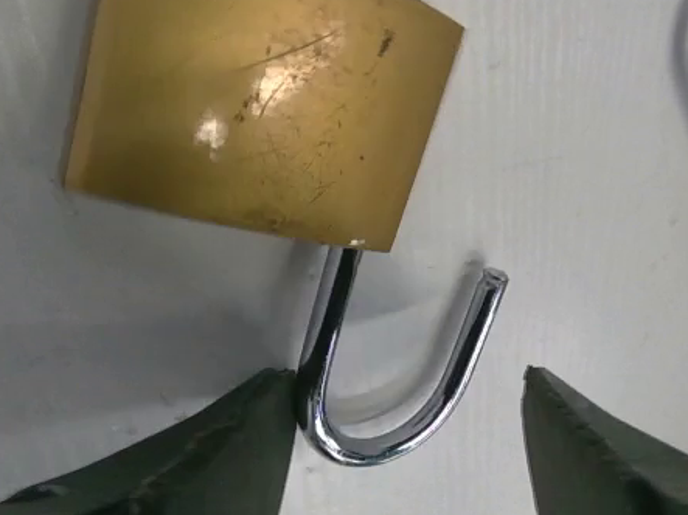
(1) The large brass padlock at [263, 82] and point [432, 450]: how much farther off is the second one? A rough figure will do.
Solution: 8 centimeters.
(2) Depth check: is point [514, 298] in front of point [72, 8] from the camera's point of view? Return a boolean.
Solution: False
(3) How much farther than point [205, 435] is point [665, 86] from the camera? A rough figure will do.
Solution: 8 centimeters.
